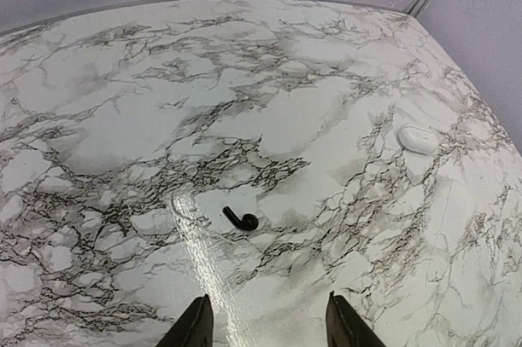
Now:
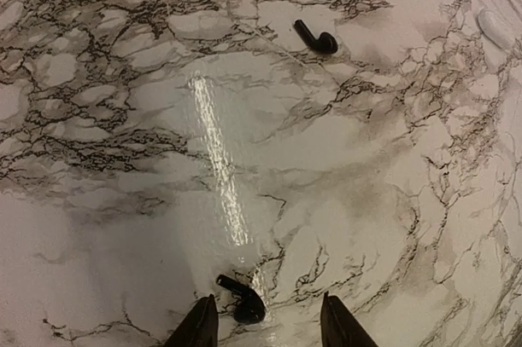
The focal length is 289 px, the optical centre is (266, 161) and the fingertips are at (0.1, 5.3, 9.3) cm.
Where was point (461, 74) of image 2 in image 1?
[380, 202]
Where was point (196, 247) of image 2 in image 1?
out of view
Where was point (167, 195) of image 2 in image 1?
[147, 346]
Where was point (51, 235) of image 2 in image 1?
out of view
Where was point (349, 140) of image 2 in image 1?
[274, 292]
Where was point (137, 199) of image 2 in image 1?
out of view
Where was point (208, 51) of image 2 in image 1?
[162, 243]
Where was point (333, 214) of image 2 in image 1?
out of view
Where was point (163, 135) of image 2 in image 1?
[139, 307]
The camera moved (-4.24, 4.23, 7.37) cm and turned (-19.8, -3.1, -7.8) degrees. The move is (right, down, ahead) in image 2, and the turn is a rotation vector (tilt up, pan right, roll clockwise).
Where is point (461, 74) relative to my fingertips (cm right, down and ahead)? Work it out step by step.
Same point in image 1: (380, 202)
Lens distortion: too large to triangulate
Depth by eye ≈ 22.3 cm
Right of the camera ≈ 18.6 cm
Down from the camera ≈ -8.2 cm
Offset = (right, down, depth) - fingertips = (18.6, -8.2, 22.3) - (0.1, 5.3, 9.3) = (18.5, -13.5, 13.0) cm
Between the fingers? no
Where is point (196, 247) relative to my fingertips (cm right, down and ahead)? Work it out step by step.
Same point in image 1: out of view, so can't triangulate
Depth by eye ≈ 14.3 cm
Right of the camera ≈ -3.6 cm
Down from the camera ≈ 4.5 cm
Offset = (right, down, depth) - fingertips = (-3.6, 4.5, 14.3) - (0.1, 5.3, 9.3) = (-3.7, -0.8, 5.0) cm
Between the fingers? no
